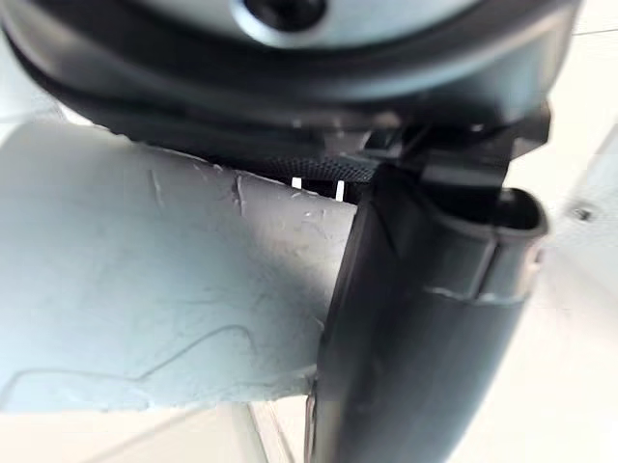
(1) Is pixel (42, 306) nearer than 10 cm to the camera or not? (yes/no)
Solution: yes
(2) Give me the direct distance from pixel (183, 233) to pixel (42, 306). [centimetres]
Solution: approx. 3.3 cm
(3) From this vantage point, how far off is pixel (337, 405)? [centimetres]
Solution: approx. 6.9 cm
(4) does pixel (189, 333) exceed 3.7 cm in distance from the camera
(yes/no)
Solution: yes
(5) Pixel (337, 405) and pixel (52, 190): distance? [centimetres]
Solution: approx. 8.4 cm
